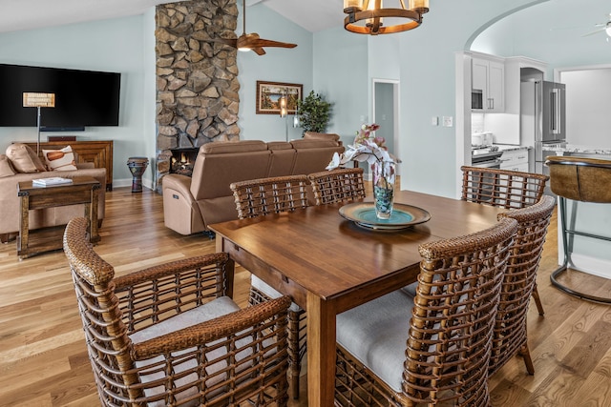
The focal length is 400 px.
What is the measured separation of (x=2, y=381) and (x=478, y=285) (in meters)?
2.13

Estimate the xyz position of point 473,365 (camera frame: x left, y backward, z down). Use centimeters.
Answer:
(-50, -121, 49)

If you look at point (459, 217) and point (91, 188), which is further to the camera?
point (91, 188)

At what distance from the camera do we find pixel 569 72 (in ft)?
22.5

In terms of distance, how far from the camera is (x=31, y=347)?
218 cm

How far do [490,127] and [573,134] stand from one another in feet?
7.31

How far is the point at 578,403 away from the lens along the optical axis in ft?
5.61

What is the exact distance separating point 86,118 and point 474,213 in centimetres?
664

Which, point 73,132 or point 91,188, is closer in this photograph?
point 91,188

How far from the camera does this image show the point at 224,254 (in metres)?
1.72

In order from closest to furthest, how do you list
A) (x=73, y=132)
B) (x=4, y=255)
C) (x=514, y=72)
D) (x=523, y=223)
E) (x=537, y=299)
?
(x=523, y=223), (x=537, y=299), (x=4, y=255), (x=514, y=72), (x=73, y=132)

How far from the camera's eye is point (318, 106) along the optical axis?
8477 mm

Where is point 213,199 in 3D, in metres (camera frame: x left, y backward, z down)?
(0.91, -3.98, -0.04)

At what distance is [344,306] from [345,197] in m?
1.38

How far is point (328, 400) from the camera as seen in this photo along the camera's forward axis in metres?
1.24

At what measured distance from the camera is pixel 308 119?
856cm

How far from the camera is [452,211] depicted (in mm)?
2088

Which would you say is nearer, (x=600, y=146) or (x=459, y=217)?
(x=459, y=217)

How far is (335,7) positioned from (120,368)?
25.4 feet

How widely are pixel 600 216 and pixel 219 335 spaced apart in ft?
10.3

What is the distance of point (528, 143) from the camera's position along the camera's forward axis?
5.93m

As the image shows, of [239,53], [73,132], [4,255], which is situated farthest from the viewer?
[239,53]

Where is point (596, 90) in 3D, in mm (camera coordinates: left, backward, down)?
(-4865, -6750, -1901)
